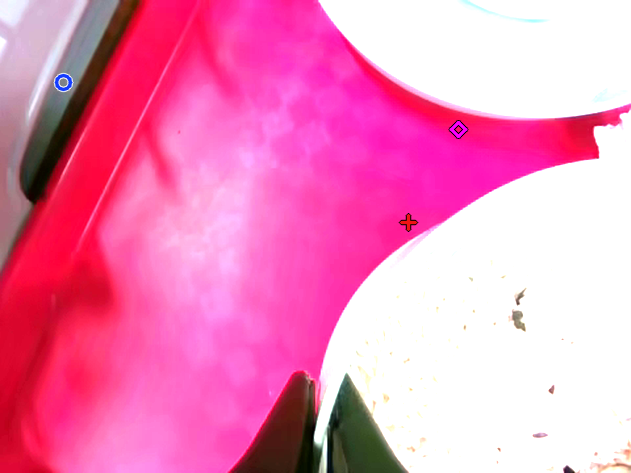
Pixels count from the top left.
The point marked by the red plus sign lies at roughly 17.1 cm from the camera.
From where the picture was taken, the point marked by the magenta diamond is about 17.6 cm away.
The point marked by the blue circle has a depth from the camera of 15.7 cm.
